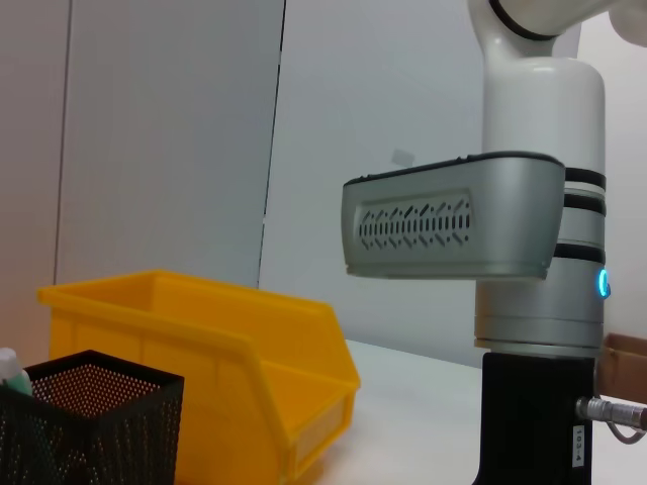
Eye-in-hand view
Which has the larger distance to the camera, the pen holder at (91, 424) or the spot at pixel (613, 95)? The spot at pixel (613, 95) is more distant.
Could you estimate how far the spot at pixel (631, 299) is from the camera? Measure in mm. About 2788 mm from the camera.
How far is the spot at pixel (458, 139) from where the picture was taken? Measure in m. Roughly 0.833 m from the viewpoint.
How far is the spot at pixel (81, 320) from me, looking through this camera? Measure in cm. Approximately 45.0 cm.
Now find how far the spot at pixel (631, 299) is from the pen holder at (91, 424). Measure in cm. That's roughly 293.0 cm.
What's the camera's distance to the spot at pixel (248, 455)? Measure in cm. The camera is 40.6 cm from the spot at pixel (248, 455).
